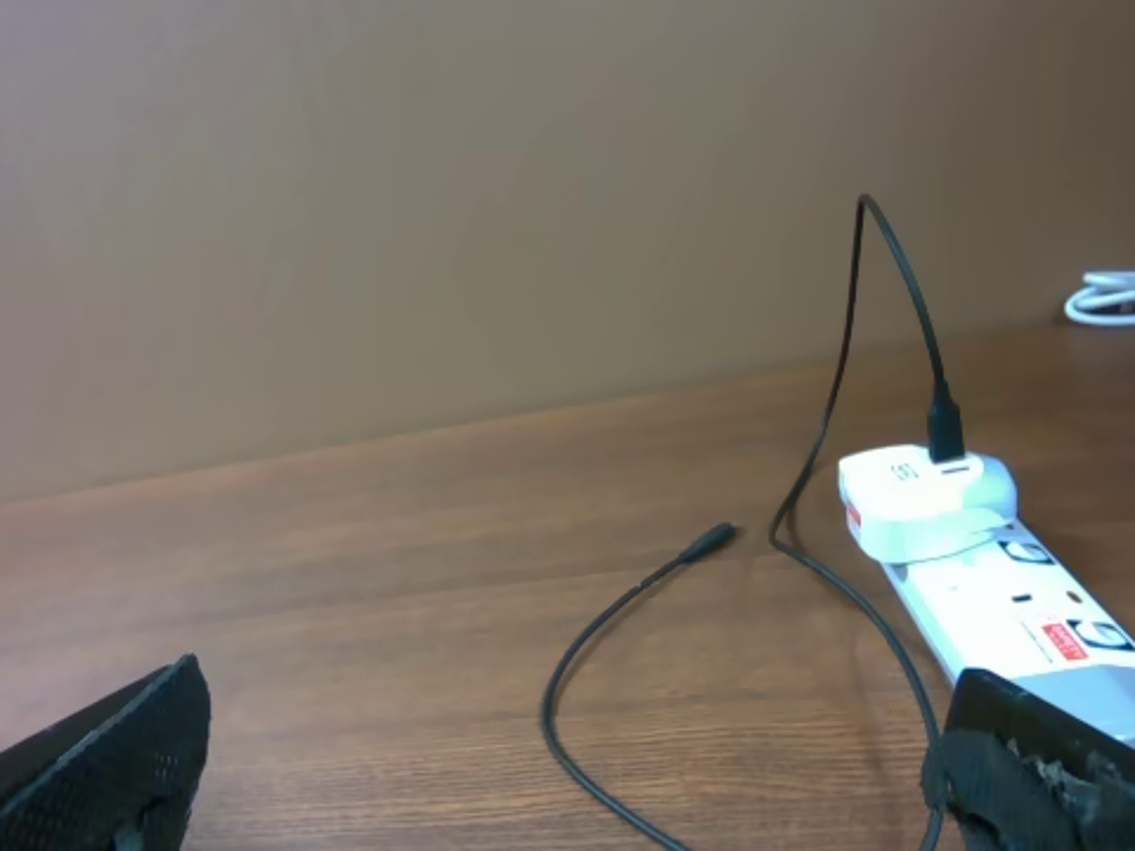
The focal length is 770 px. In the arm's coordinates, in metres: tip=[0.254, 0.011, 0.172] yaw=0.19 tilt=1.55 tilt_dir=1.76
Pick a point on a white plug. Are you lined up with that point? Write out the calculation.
White plug: at (928, 509)
Spot straight below the gripper: below the picture
Error right in the picture ≈ 0.127 m
Error up in the picture ≈ 0.212 m
Picture right, in the arm's axes = (cos(yaw), sin(yaw)) = (cos(0.19), sin(0.19)) = (0.982, 0.189)
Picture up, in the arm's axes = (-sin(yaw), cos(yaw)) = (-0.189, 0.982)
Move = error right * picture right + error up * picture up = 0.127 * (0.982, 0.189) + 0.212 * (-0.189, 0.982) = (0.085, 0.232) m
Target = tip + move = (0.254, 0.011) + (0.085, 0.232) = (0.339, 0.243) m
Length of the move = sqrt(0.085^2 + 0.232^2) = 0.247 m
Lined up (within 0.02 m)? 0.247 >= 0.02, so no
